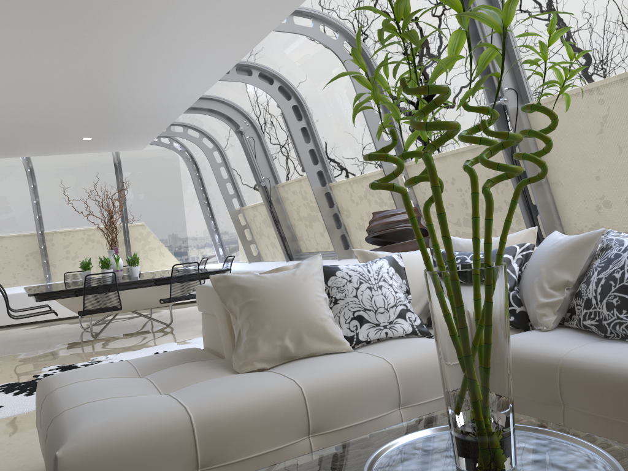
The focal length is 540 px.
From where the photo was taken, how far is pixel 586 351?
7.25 ft

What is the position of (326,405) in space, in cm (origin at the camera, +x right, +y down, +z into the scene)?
(5, 69, 221)

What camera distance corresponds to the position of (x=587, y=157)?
4021mm

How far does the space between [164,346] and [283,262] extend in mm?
2813

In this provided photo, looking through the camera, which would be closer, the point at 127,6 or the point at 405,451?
the point at 405,451

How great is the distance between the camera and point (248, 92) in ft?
24.6

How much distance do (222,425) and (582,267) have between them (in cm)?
180

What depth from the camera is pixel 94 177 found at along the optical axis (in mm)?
10535

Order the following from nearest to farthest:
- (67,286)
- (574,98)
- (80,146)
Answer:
(574,98), (67,286), (80,146)

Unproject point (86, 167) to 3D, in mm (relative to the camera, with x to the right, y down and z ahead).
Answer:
(-4353, -1298, 10420)

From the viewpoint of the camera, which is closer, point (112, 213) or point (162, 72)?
point (162, 72)

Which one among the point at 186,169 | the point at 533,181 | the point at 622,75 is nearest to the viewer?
the point at 533,181

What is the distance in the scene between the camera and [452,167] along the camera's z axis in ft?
16.9

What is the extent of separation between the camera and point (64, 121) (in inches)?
278

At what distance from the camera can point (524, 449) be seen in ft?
4.83

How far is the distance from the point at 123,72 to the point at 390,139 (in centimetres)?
279

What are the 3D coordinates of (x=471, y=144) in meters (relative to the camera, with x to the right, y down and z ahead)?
(1.44, -0.83, 4.97)

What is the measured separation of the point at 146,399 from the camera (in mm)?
2157

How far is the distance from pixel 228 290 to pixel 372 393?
0.89 metres

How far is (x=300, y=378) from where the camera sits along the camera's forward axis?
228 cm

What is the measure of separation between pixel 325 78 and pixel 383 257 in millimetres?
3738

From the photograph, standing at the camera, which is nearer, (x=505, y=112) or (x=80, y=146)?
(x=505, y=112)

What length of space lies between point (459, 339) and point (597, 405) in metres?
1.14
